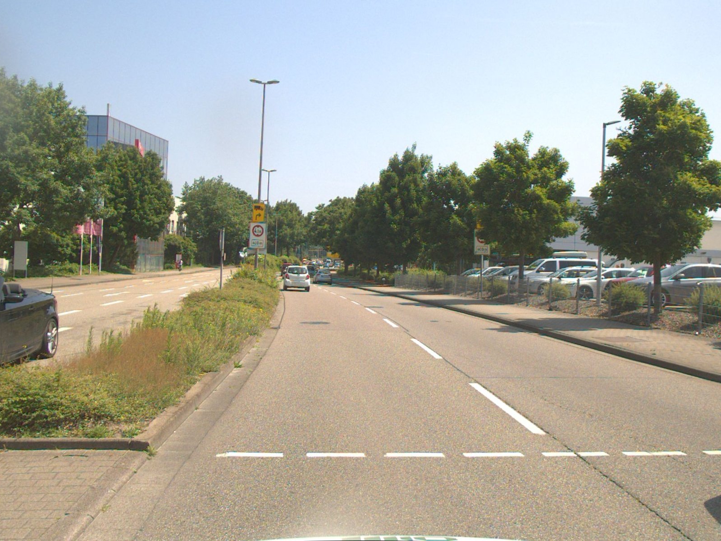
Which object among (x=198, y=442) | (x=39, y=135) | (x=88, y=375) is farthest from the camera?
(x=39, y=135)

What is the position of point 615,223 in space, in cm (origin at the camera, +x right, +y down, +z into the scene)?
(709, -123, 2024)

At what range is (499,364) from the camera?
12.0m

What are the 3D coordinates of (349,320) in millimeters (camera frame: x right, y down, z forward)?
(-319, 1385, 21266)

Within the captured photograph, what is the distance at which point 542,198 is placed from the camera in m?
31.7

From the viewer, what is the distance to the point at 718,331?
54.4ft

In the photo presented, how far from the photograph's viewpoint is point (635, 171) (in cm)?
2081

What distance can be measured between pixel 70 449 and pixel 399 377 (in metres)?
5.46

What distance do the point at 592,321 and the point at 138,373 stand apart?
52.0 ft

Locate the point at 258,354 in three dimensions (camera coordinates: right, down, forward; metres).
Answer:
(-1.80, 1.41, 12.83)

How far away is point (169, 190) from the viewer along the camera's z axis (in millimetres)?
76153

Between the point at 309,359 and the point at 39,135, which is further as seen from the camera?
the point at 39,135

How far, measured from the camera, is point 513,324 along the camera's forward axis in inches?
825

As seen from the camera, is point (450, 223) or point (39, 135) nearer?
point (450, 223)

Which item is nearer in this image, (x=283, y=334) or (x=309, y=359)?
(x=309, y=359)

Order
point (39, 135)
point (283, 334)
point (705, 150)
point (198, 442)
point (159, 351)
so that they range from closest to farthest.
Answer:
1. point (198, 442)
2. point (159, 351)
3. point (283, 334)
4. point (705, 150)
5. point (39, 135)

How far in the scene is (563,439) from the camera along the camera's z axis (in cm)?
668

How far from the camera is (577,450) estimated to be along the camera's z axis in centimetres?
635

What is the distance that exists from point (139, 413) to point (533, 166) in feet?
90.8

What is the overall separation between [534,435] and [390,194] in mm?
58133

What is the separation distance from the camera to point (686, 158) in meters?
19.8

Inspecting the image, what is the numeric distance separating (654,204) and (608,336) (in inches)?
187

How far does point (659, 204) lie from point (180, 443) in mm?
16317
